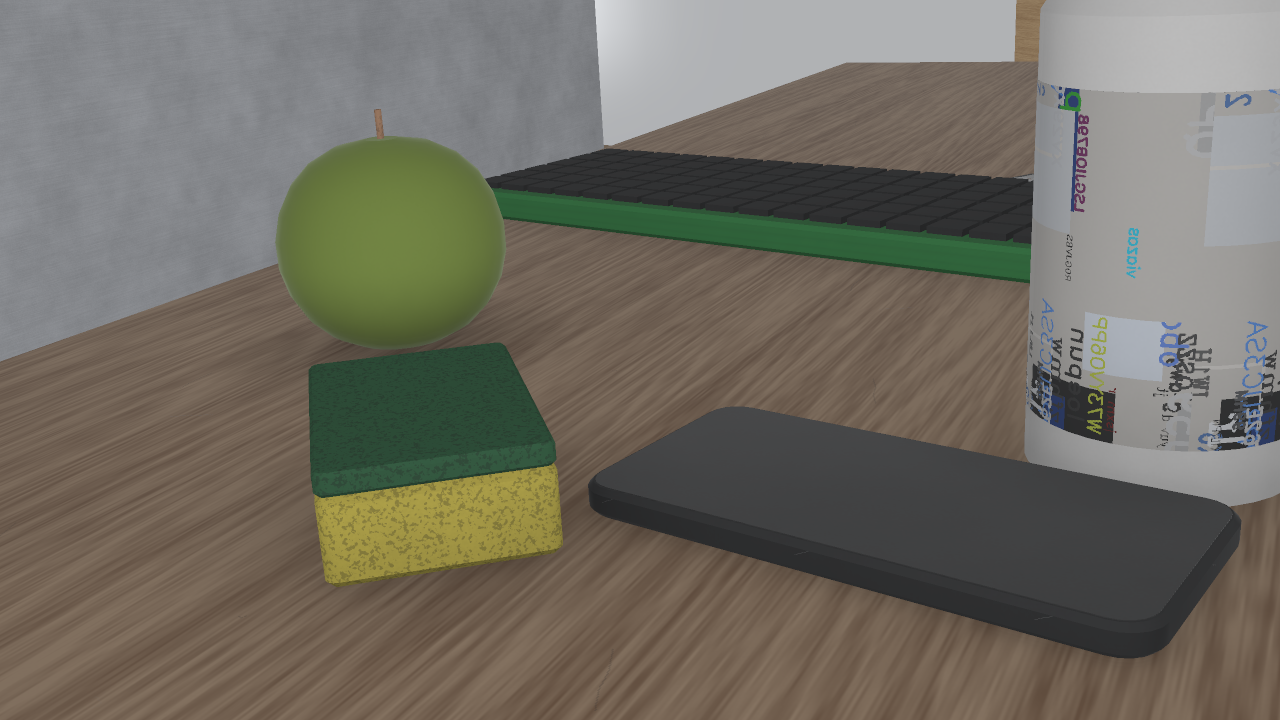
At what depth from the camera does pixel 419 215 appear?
45.0cm

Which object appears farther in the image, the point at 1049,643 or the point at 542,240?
the point at 542,240

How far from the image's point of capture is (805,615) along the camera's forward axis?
28.7 cm

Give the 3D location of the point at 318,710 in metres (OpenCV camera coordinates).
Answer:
(-0.063, 0.069, 0.262)

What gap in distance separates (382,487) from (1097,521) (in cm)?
16.3

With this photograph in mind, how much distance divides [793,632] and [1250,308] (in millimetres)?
133

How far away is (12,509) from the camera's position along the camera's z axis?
1.200 ft

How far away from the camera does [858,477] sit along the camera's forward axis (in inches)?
13.18

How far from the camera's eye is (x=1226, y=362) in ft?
1.031

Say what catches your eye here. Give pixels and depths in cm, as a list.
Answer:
- sponge (429, 464): 30.6 cm

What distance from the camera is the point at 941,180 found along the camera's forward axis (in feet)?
2.142

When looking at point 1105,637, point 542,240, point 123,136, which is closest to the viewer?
point 1105,637

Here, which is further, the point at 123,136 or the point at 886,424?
the point at 123,136

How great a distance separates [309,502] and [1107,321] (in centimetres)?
21.0

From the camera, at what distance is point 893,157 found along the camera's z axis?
0.814 metres

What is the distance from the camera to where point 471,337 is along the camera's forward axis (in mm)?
499

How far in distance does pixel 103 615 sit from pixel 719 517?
143 mm

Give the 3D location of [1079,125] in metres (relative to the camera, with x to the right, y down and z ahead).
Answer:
(0.104, -0.055, 0.315)
